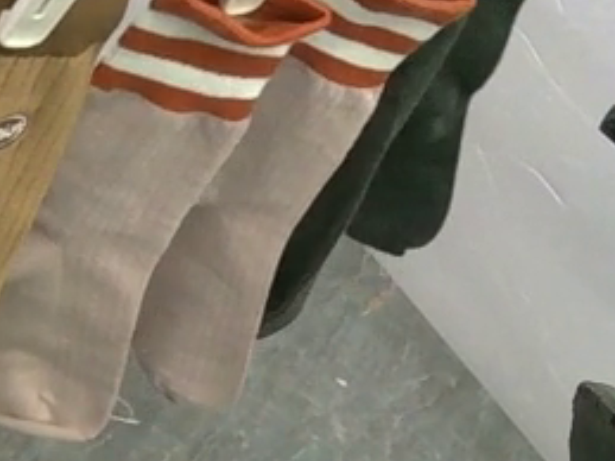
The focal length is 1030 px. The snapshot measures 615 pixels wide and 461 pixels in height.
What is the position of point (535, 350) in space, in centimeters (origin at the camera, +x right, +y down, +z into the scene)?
(21.2, 11.3, 96.2)

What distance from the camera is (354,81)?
39.8cm

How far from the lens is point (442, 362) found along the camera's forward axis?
0.954 meters

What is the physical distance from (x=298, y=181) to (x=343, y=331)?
1.655 ft

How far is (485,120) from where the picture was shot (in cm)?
94.8

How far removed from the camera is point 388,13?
37.4 cm

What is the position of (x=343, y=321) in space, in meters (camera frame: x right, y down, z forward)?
(0.031, 0.083, 0.922)

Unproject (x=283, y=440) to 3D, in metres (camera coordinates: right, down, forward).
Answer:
(-0.019, 0.164, 0.793)

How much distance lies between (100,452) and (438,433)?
1.037 ft

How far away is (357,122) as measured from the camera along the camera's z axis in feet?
1.361

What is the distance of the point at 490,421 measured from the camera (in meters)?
0.931

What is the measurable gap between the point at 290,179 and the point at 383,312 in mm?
553

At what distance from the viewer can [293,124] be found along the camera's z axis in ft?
1.344

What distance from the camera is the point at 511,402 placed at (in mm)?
955

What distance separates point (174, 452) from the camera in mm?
734
